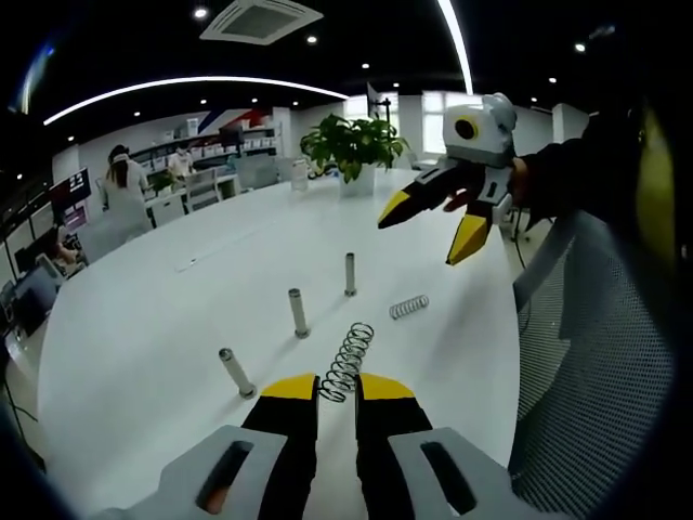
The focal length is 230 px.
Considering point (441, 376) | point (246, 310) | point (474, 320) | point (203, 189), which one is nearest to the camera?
point (441, 376)

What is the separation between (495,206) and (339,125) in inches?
30.18

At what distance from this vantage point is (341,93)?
460.8 cm

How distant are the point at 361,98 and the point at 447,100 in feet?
7.43

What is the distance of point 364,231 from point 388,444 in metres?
0.48

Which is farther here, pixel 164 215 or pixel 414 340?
pixel 164 215

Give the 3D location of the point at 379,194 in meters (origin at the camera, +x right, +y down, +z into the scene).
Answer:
(0.147, -0.291, 0.861)

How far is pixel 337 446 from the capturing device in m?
0.14

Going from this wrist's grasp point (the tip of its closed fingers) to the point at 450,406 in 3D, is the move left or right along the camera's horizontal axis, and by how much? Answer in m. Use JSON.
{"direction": "right", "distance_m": 0.090}

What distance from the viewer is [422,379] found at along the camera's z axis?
184mm

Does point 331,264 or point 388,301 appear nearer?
point 388,301

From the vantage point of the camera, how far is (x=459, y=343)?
21.5 centimetres

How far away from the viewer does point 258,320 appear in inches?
10.54

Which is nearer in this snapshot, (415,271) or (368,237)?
(415,271)

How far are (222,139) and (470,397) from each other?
450.1 cm

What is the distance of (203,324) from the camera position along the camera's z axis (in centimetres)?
25.8

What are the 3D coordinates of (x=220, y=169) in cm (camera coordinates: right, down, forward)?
(-180.0, -146.3, 281.8)

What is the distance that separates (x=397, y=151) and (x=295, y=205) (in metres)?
0.46

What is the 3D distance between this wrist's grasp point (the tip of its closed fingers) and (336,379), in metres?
0.09

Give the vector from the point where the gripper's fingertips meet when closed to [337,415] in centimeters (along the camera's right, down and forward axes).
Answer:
(-0.7, 6.2, 4.5)

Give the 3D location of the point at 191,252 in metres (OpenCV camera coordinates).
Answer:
(-0.366, -0.038, 0.469)

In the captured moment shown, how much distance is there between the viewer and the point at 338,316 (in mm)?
269

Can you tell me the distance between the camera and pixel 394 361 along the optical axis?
8.17 inches

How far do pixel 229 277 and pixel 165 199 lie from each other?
2.67m

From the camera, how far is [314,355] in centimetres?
21.9

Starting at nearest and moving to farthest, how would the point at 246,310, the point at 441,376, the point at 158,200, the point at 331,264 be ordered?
1. the point at 441,376
2. the point at 246,310
3. the point at 331,264
4. the point at 158,200

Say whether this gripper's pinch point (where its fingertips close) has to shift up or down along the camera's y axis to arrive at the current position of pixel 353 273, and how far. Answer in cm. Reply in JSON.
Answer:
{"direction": "up", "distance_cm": 5.2}
